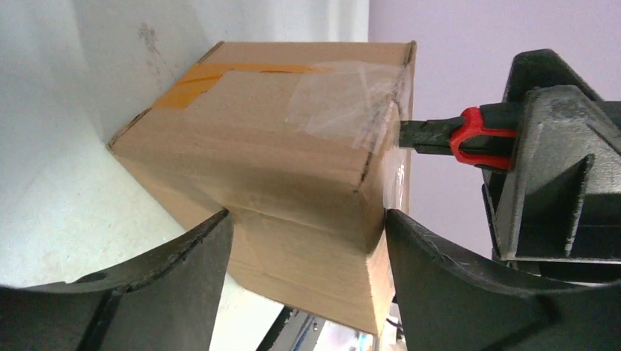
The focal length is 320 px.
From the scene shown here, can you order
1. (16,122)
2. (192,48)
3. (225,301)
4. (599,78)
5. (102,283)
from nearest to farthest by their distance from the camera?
(102,283) < (16,122) < (192,48) < (225,301) < (599,78)

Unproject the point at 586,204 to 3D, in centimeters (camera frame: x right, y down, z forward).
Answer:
(11.0, 1.1, 12.5)

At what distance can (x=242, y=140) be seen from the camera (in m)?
0.127

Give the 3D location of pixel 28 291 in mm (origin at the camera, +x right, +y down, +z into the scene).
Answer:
(-37, 15, 42)

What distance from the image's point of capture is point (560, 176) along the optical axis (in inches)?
4.73

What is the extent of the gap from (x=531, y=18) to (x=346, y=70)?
684 millimetres

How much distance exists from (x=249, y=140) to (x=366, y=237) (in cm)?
5.8

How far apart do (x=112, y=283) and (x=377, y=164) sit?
3.19 inches

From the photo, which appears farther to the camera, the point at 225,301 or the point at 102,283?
the point at 225,301

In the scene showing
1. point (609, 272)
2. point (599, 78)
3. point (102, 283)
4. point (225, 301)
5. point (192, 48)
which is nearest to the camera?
point (102, 283)

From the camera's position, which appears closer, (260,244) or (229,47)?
(260,244)

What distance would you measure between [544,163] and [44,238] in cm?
19.1

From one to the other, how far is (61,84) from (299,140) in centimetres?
9.4

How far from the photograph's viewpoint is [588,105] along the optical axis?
104 millimetres

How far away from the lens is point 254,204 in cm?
13.1

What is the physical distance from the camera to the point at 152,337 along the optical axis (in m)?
0.074

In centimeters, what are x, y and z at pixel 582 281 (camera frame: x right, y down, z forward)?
(12.5, 4.9, 14.5)

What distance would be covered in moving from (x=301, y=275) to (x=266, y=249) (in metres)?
0.026

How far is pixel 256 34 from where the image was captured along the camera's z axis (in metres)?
0.255

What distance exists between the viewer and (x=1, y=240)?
10.9 cm

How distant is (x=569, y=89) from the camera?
0.104m

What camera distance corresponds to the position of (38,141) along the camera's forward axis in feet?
0.384

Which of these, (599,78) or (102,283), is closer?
(102,283)
